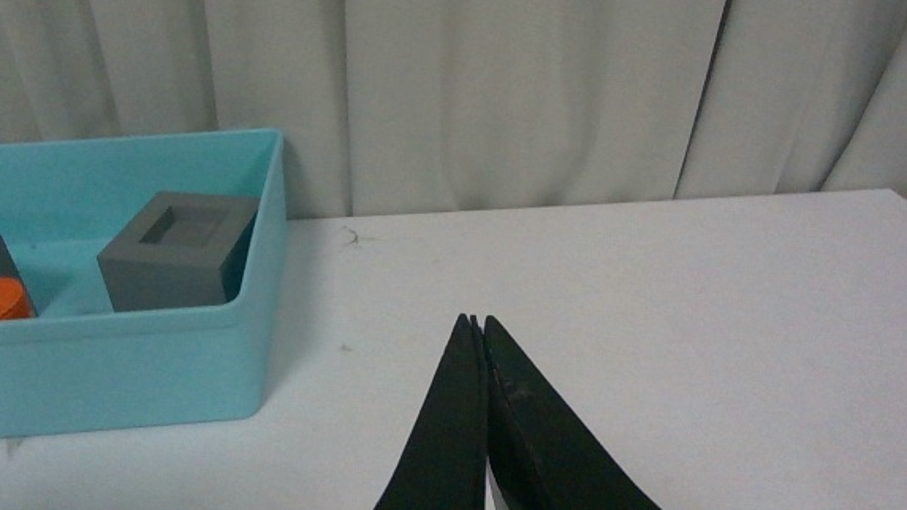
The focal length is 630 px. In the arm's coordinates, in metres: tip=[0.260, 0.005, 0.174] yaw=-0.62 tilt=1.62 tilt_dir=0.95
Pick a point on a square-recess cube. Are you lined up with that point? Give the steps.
Square-recess cube: pixel (181, 251)
Spot straight below the gripper: below the image
Gap right in the image ≈ -0.165 m
Gap up in the image ≈ 0.285 m
Image right, in the arm's axes = (cos(yaw), sin(yaw)) = (cos(-0.62), sin(-0.62)) = (0.814, -0.581)
Image up, in the arm's axes = (-sin(yaw), cos(yaw)) = (0.581, 0.814)
Move = gap right × image right + gap up × image up = -0.165 × (0.814, -0.581) + 0.285 × (0.581, 0.814) = (0.031, 0.328) m
Goal = tip + move = (0.260, 0.005) + (0.031, 0.328) = (0.291, 0.333) m
Distance to move = √(0.031² + 0.328²) = 0.329 m
Lined up (within 0.02 m)? 0.329 ≥ 0.02, so no
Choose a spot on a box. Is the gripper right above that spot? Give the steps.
Box: pixel (78, 368)
Spot straight below the gripper: below the image
Gap right in the image ≈ -0.205 m
Gap up in the image ≈ 0.200 m
Image right, in the arm's axes = (cos(yaw), sin(yaw)) = (cos(-0.62), sin(-0.62)) = (0.814, -0.581)
Image up, in the arm's axes = (-sin(yaw), cos(yaw)) = (0.581, 0.814)
Move = gap right × image right + gap up × image up = -0.205 × (0.814, -0.581) + 0.200 × (0.581, 0.814) = (-0.051, 0.282) m
Goal = tip + move = (0.260, 0.005) + (-0.051, 0.282) = (0.209, 0.287) m
Distance to move = √((-0.051)² + 0.282²) = 0.287 m
Lined up (within 0.02 m)? 0.287 ≥ 0.02, so no
